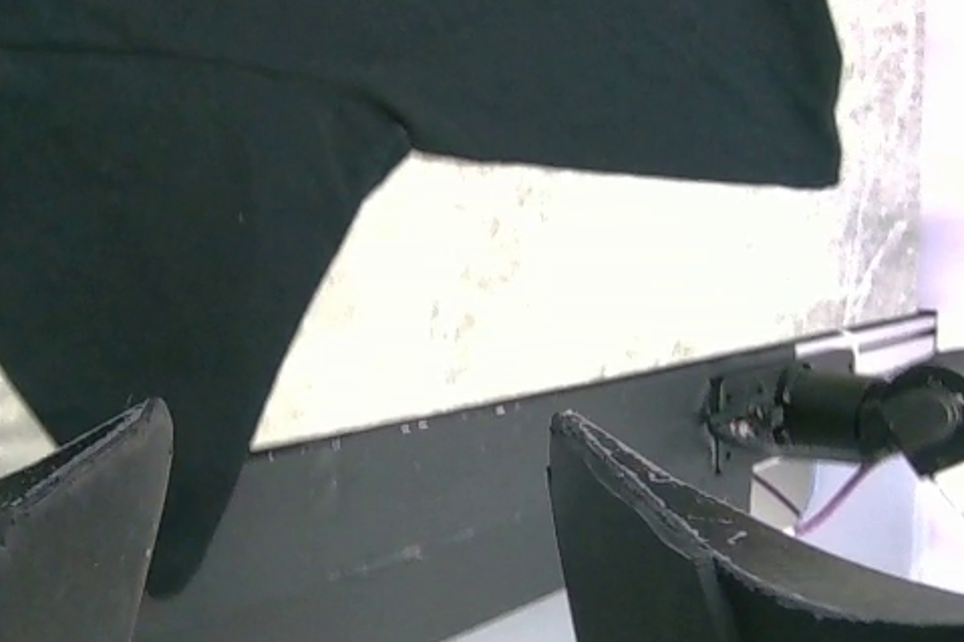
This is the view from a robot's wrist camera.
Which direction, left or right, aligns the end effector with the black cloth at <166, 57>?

In this image, the black cloth at <166, 57> sits on the gripper's left.

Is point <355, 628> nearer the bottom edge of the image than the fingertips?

Yes.

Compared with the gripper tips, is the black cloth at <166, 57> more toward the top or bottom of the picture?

The black cloth at <166, 57> is closer to the top edge than the gripper tips.

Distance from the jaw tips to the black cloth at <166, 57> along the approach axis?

Measured along the approach axis, the fingertips are short of the black cloth at <166, 57> by 19.3 cm.

